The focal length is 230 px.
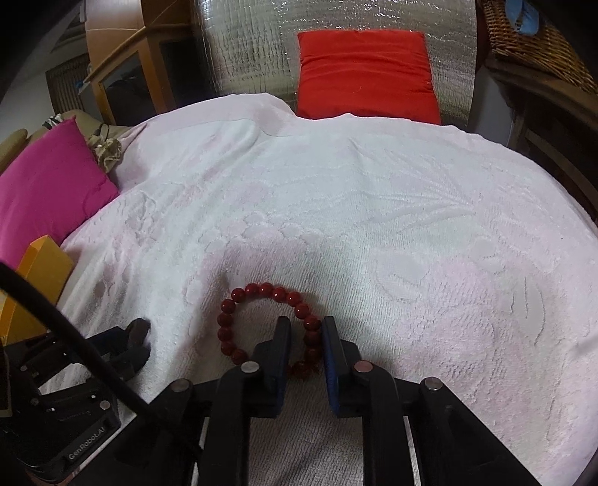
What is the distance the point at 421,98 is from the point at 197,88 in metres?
0.80

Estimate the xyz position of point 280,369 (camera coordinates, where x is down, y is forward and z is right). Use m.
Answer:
(0.040, 0.080, -0.008)

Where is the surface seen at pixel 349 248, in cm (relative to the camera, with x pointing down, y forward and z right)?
(-1.0, 15.4, 3.2)

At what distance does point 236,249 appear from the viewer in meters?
0.17

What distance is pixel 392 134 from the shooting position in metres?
0.31

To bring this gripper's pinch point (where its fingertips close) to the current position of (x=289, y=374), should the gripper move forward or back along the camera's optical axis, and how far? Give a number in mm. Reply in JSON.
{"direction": "back", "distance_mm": 21}

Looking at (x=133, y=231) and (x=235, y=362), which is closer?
(x=235, y=362)

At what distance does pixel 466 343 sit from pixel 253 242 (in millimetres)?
161

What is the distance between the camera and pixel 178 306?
0.15 m

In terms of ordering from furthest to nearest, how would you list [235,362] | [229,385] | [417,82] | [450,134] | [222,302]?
[417,82]
[450,134]
[222,302]
[235,362]
[229,385]

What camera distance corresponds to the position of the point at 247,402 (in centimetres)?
6.6

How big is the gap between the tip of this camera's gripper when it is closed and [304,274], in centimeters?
3.3

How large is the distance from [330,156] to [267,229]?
152 mm

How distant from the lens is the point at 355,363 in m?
0.08

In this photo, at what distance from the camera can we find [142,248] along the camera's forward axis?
19.7 cm

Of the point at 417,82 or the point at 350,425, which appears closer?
the point at 350,425

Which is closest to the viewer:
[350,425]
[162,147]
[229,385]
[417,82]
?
[229,385]

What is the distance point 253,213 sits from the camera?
199 mm

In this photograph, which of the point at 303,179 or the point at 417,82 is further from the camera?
the point at 417,82

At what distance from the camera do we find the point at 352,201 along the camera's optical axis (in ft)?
0.62

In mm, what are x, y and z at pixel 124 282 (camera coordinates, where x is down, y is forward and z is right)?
(19, 174, -174)

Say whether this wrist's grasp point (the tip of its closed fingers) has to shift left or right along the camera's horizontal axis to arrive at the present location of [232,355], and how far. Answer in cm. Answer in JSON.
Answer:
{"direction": "left", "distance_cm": 4.0}

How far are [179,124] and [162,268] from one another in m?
0.39

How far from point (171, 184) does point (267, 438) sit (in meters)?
0.34

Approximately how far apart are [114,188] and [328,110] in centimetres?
53.6

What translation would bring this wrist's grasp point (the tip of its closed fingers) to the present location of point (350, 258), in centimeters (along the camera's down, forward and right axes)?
(-3.9, 1.9, 3.0)

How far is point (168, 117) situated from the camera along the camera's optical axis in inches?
16.19
